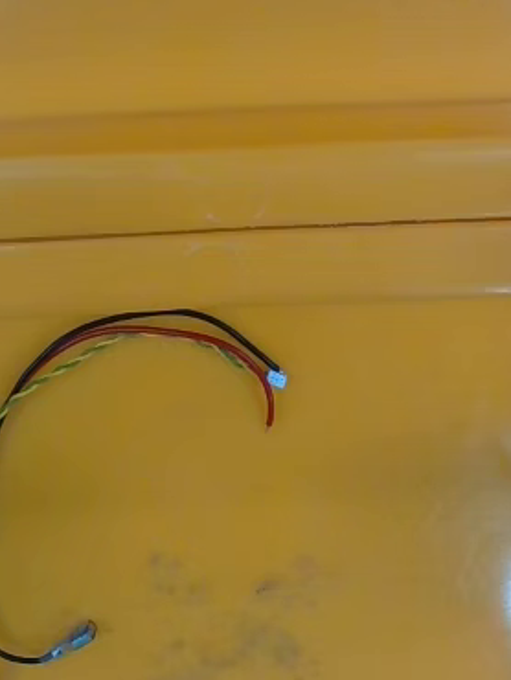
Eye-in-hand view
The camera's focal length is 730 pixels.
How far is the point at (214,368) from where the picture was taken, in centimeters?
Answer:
Close to 21.7 centimeters.
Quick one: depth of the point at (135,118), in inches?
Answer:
It's about 7.6 inches away.
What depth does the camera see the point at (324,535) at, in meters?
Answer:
That's 0.238 meters.
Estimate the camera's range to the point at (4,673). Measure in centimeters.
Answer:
Estimated at 25.0 centimeters.
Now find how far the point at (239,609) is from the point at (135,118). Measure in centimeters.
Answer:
I get 16.2 centimeters.
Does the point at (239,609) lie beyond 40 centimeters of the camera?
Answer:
nope
